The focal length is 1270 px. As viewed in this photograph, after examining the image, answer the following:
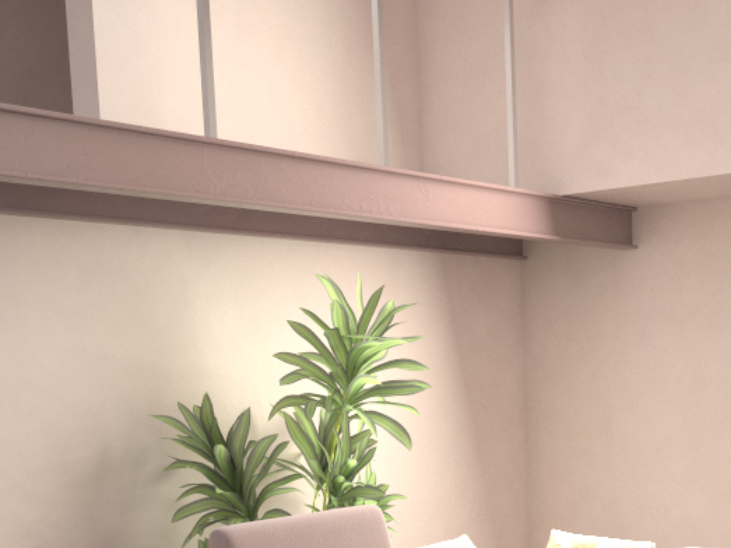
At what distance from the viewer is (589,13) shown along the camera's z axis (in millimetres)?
5984

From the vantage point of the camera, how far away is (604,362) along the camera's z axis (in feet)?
21.7

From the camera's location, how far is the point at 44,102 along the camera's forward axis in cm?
709

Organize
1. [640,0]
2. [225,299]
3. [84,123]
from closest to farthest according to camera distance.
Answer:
[84,123] → [225,299] → [640,0]

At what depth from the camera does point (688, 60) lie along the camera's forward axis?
5625mm

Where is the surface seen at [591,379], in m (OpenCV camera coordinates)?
(1.20, 0.55, 6.67)

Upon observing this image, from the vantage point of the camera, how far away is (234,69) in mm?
5738

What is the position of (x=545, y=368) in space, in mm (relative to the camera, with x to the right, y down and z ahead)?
(975, 503, 6874)

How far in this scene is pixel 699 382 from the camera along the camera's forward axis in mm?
6237

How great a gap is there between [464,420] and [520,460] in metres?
0.54

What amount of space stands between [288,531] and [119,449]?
3.11 ft

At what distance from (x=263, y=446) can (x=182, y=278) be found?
2.49ft

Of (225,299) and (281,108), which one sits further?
(281,108)

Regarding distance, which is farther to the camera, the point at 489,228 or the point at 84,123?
the point at 489,228

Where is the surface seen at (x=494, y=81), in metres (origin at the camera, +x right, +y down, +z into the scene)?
(0.63, -0.90, 6.33)

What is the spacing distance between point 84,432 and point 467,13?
2.88m

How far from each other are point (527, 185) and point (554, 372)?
1173 millimetres

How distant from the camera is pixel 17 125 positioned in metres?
3.99

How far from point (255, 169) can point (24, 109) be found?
3.01ft

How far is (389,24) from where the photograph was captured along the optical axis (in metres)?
6.51

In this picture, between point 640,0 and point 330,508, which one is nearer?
point 330,508

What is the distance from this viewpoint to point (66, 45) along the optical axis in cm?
724

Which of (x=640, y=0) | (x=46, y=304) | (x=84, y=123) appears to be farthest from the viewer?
(x=640, y=0)
